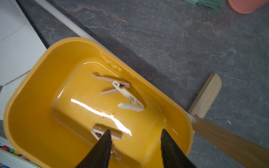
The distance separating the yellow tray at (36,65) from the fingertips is 150mm.
